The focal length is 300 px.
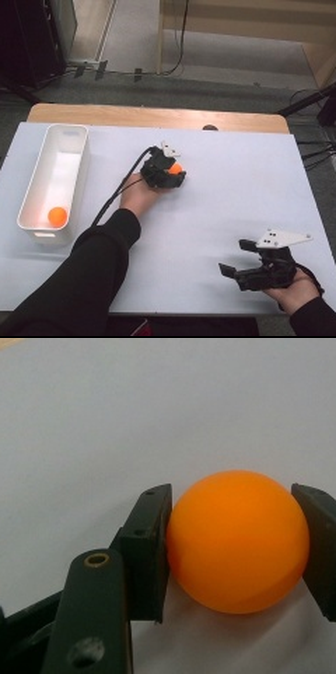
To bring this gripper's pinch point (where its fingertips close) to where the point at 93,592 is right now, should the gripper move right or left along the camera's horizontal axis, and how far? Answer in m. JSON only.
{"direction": "left", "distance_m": 0.037}

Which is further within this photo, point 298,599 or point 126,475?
point 126,475

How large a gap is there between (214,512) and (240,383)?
105 mm

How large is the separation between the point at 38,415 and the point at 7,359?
50 millimetres

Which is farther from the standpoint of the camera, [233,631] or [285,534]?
[233,631]

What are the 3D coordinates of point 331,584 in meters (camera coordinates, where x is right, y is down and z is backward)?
(0.039, 0.019, -0.069)

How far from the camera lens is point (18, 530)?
11.9cm

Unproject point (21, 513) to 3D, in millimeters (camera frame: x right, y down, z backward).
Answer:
(-56, 3, -122)

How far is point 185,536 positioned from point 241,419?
3.36 inches

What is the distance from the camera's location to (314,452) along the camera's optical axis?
124mm

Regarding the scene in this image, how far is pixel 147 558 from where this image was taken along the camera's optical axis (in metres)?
0.072

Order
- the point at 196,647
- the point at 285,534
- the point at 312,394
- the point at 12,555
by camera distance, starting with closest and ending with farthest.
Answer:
the point at 285,534 < the point at 196,647 < the point at 12,555 < the point at 312,394

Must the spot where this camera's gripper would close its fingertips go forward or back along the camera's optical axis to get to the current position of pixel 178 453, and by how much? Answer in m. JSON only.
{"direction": "forward", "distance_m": 0.019}

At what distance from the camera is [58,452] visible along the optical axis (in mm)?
136

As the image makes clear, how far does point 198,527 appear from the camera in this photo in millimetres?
69

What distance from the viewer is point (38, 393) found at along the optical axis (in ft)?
0.511

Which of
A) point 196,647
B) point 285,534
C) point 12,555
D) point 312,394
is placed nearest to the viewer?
point 285,534

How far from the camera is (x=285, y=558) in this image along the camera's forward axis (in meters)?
0.066

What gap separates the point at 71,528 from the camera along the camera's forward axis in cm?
11.7

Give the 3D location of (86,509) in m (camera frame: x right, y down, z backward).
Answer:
(-0.031, 0.001, -0.120)

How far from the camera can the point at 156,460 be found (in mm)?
129

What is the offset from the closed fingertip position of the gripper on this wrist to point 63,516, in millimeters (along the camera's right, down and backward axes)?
(-62, -2, -9)

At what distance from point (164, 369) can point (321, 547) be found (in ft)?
0.405

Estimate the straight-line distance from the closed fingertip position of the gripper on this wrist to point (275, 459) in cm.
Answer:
3.7

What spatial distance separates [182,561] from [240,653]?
0.041 metres

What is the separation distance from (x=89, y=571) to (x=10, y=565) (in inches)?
2.34

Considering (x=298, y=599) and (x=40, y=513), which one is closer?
(x=298, y=599)
